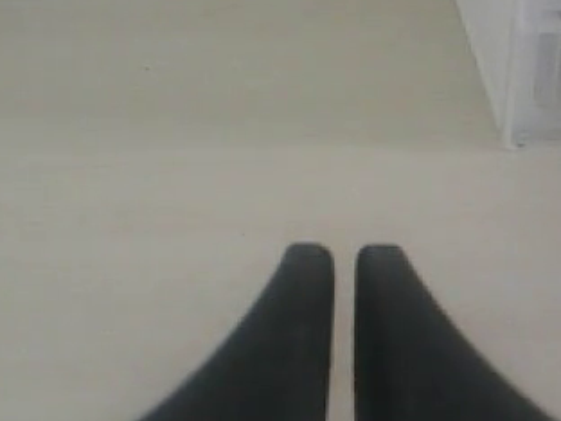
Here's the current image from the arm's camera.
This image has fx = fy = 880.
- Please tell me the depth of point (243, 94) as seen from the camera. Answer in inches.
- ~21 in.
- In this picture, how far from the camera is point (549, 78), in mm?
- ~450 mm.
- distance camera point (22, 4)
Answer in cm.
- ~65 cm.
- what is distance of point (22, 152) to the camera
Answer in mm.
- ~500 mm.
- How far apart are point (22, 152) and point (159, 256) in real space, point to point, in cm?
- ~13 cm.
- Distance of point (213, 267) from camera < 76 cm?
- Yes.
